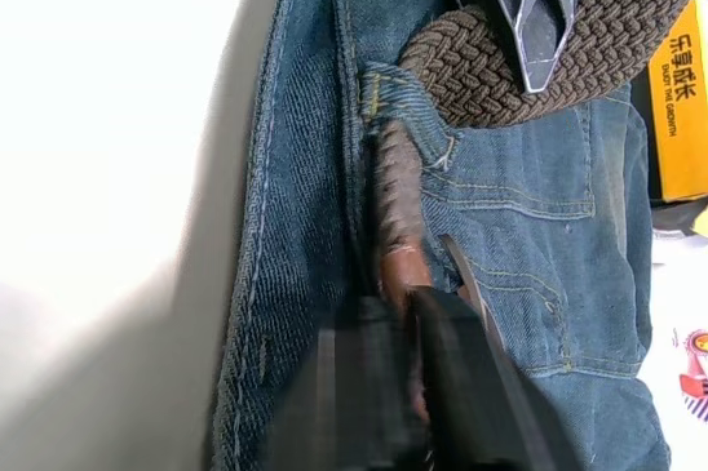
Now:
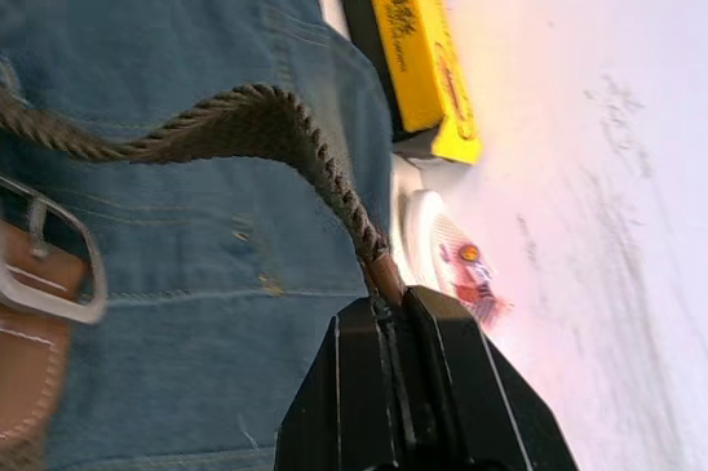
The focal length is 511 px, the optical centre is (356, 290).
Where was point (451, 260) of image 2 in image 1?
[681, 345]
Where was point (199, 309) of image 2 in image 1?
hidden
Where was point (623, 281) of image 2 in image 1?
out of view
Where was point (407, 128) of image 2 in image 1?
[664, 197]
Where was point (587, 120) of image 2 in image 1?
out of view
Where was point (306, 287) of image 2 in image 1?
[586, 367]
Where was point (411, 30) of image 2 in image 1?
[691, 93]
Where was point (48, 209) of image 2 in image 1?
[472, 280]
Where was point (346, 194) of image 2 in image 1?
moved
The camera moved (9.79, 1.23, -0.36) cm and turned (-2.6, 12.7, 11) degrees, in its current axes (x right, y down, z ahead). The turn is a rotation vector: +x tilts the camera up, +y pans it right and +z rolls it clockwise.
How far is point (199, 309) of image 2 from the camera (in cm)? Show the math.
Same point in image 1: hidden, so can't triangulate
Depth ≈ 22.9 cm
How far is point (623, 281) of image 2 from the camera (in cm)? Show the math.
Same point in image 1: out of view, so can't triangulate
Depth ≈ 54.4 cm
